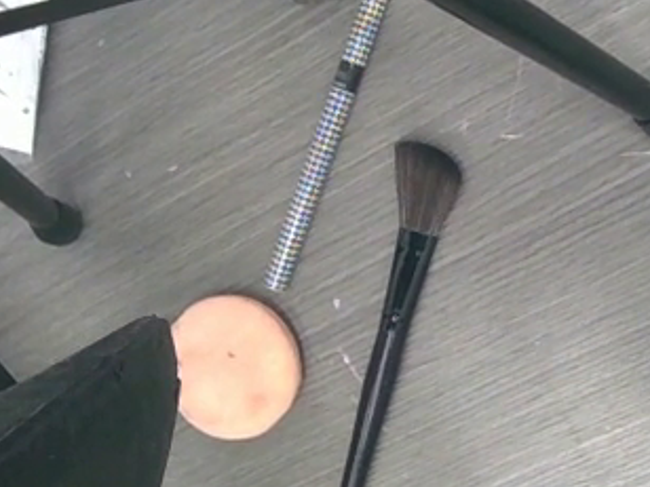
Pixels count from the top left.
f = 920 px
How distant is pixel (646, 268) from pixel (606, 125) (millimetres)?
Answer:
approx 55 millimetres
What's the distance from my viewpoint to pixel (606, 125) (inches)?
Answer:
12.8 inches from the camera.
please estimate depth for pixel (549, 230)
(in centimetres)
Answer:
I'd say 33.5 centimetres.
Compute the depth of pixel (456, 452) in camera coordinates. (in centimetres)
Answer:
Around 35.1 centimetres.
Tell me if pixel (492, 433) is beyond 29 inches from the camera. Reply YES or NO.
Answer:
NO
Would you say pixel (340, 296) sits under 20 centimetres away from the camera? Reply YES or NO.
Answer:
NO
